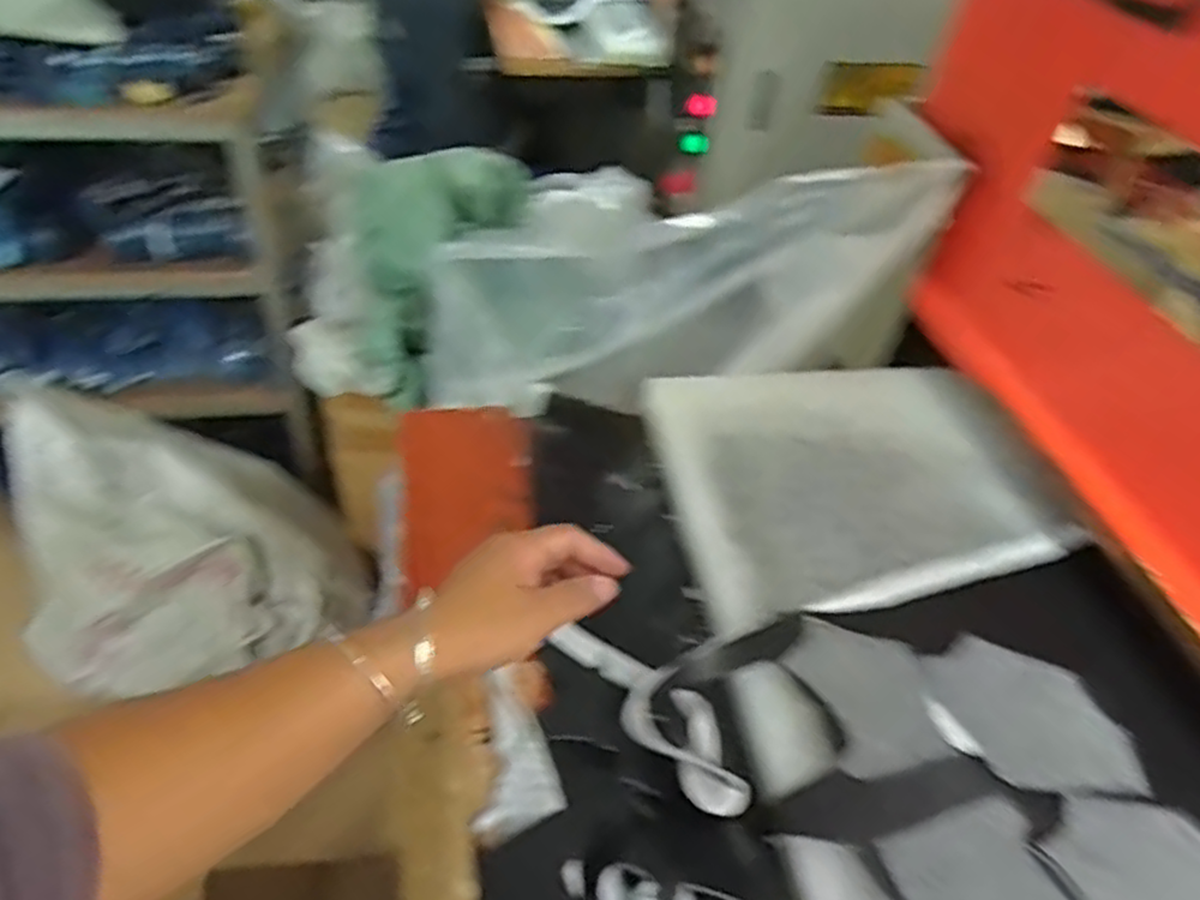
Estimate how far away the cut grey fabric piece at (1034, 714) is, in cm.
57.7
